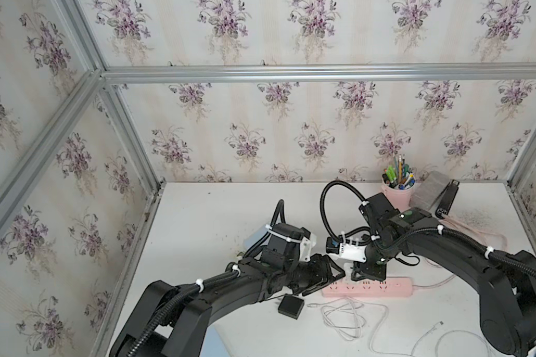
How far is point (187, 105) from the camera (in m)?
1.044
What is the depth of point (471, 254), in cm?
57.2
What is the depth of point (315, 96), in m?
1.042
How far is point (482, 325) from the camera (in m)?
0.561
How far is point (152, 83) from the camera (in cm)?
100.4
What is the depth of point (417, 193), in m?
1.159
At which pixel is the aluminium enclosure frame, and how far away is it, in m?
(106, 73), 0.935 m
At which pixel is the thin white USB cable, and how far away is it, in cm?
(413, 348), 88.3 cm
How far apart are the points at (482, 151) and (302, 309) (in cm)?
74.4
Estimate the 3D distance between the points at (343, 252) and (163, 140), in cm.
67.0
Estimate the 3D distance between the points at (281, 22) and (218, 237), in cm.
58.3
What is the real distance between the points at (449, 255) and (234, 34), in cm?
72.1
